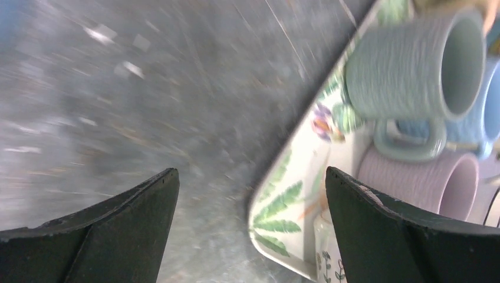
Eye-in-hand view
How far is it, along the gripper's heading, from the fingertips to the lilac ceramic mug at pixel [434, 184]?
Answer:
Approximately 38 millimeters.
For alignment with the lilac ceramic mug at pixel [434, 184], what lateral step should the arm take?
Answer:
Right 171 millimeters.
